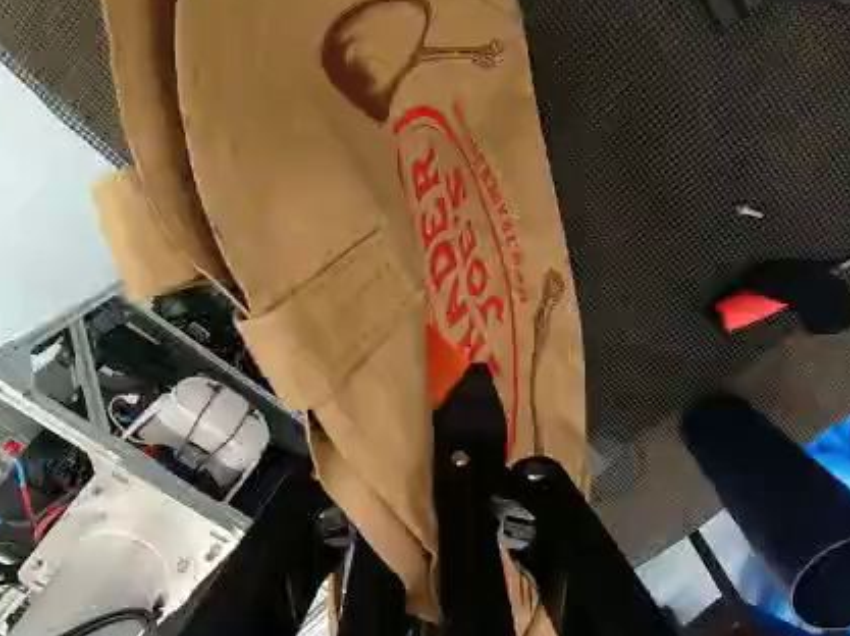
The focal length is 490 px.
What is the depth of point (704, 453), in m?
0.429
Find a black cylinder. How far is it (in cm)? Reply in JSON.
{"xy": [842, 567], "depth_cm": 34.5}
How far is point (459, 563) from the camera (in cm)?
10.1
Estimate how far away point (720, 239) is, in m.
0.407
